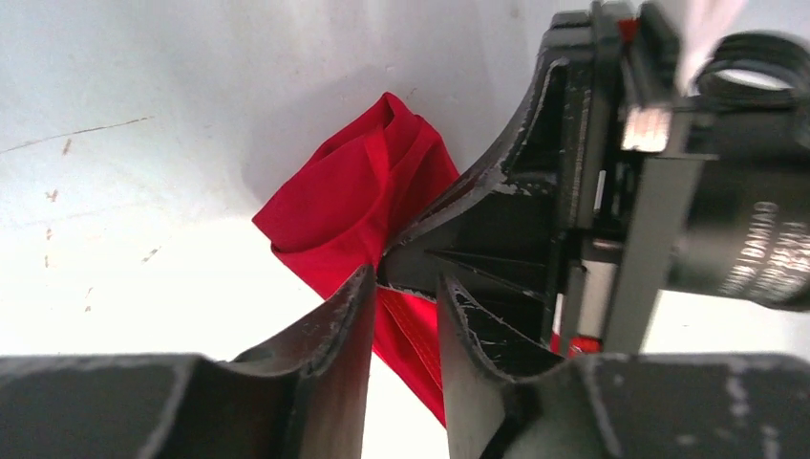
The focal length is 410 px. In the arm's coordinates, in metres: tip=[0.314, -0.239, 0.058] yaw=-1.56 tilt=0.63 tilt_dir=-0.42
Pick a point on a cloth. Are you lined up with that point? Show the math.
Cloth: at (378, 171)
Spot straight below the gripper: (394, 267)
Gap right in the image ≈ -0.004 m
Gap up in the image ≈ 0.037 m
Image right, in the arm's axes = (cos(yaw), sin(yaw)) = (cos(-1.56), sin(-1.56)) = (0.011, -1.000)
Image up, in the arm's axes = (-sin(yaw), cos(yaw)) = (1.000, 0.011)
Move = gap right × image right + gap up × image up = -0.004 × (0.011, -1.000) + 0.037 × (1.000, 0.011) = (0.037, 0.004) m
New position = tip + move = (0.314, -0.239) + (0.037, 0.004) = (0.351, -0.235) m
Distance to move = √(0.037² + 0.004²) = 0.037 m
Lined up (within 0.02 m)? 0.037 ≥ 0.02, so no
